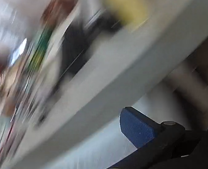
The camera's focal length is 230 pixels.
Query: Quick sanity check: the cluttered table seen at (187, 3) more than 2.7 inches out from the camera?
1: Yes 2: No
Result: 1: Yes
Query: Please identify which of the spot at pixel (28, 4) and the spot at pixel (178, 22) is nearest the camera.
1: the spot at pixel (28, 4) 2: the spot at pixel (178, 22)
Result: 2: the spot at pixel (178, 22)
Query: Quick sanity check: the spot at pixel (9, 2) more than 40 inches out from the camera?
1: No 2: Yes
Result: 1: No
Query: Estimate how far the spot at pixel (28, 4) lies from the spot at pixel (91, 43) in the physical scene.
1: 47.6 inches 2: 88.3 inches 3: 25.6 inches 4: 13.8 inches
Result: 4: 13.8 inches
Query: Looking at this photo, what's the depth of the spot at pixel (101, 30)?
1: 7.8 inches 2: 2.3 inches 3: 4.3 inches 4: 14.2 inches
Result: 1: 7.8 inches
Query: does the spot at pixel (91, 43) sit closer to the lens than the spot at pixel (132, 27) does
1: Yes 2: No
Result: 2: No
